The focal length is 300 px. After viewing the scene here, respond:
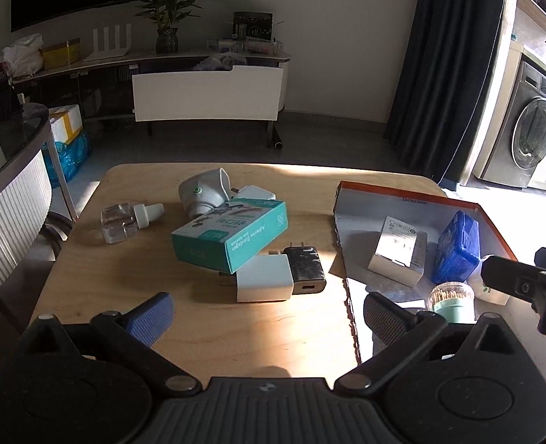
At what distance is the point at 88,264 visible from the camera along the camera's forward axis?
0.235 metres

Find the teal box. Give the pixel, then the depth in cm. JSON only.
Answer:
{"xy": [231, 236], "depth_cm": 21.0}

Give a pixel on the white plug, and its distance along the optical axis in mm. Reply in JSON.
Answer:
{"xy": [265, 284], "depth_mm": 222}

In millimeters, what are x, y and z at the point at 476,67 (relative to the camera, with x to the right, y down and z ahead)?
(738, -571, 778)

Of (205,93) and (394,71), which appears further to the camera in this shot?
(394,71)

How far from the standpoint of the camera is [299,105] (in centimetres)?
137.0

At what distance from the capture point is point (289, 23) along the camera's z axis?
1.097 m

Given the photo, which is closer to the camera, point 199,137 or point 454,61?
point 454,61

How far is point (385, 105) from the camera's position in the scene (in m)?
1.385

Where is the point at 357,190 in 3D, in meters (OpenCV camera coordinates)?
(0.090, -0.034, 0.307)

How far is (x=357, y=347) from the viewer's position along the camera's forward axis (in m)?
0.206

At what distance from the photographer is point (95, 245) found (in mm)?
256

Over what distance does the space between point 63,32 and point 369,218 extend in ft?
4.956

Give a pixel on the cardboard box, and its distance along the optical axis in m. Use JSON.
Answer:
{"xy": [374, 203], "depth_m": 0.313}

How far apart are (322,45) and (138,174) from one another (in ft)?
3.867

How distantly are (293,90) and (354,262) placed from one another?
123.6 centimetres

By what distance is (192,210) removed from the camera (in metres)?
0.271

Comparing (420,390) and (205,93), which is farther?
(205,93)

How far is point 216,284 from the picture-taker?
0.789 feet

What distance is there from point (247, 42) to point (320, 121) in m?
0.560
